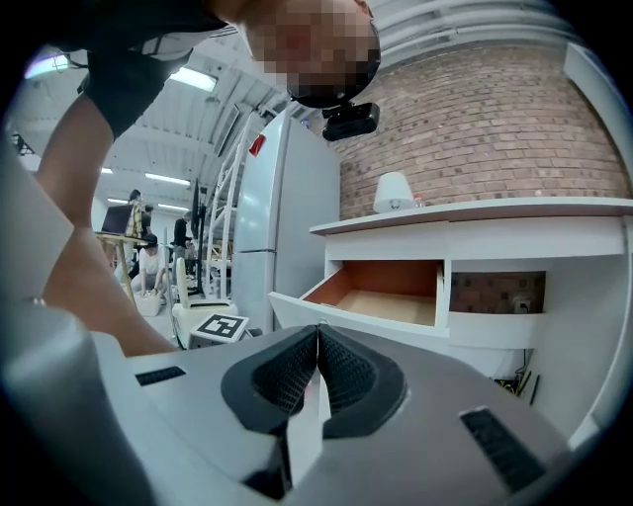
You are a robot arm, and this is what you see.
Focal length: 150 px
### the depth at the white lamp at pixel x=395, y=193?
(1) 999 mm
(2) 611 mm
2

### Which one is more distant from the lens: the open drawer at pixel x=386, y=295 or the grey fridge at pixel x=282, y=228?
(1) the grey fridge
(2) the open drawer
1

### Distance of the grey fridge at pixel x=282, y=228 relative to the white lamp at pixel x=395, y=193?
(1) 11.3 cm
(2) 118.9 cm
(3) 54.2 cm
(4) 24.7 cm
3

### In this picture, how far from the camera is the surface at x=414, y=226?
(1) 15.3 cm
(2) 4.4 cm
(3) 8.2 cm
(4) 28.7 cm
4

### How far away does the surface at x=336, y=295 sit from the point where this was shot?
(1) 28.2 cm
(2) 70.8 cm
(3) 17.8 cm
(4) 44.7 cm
4

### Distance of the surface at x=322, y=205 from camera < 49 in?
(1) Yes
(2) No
1

